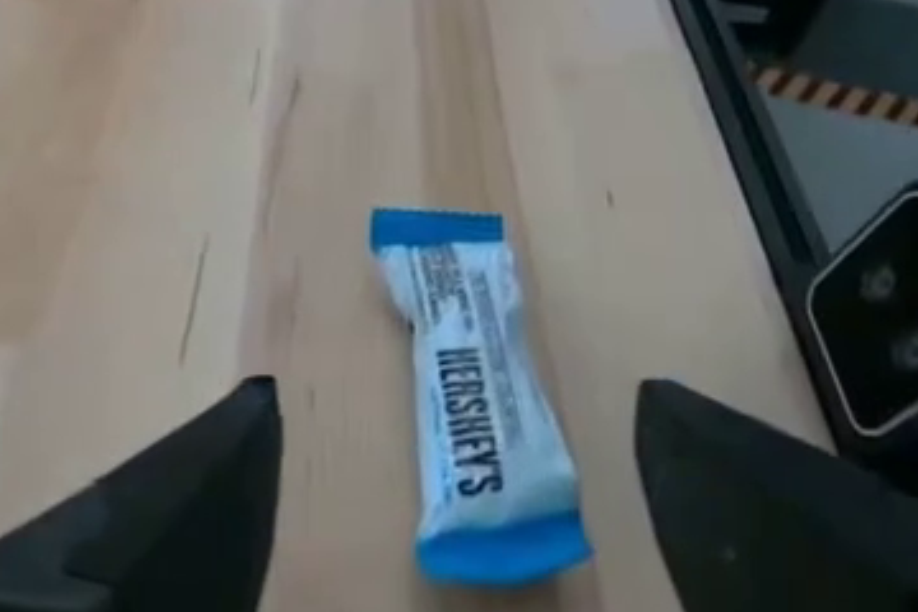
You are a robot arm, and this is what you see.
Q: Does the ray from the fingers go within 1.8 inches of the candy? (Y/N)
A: Y
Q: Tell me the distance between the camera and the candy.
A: 6.4 inches
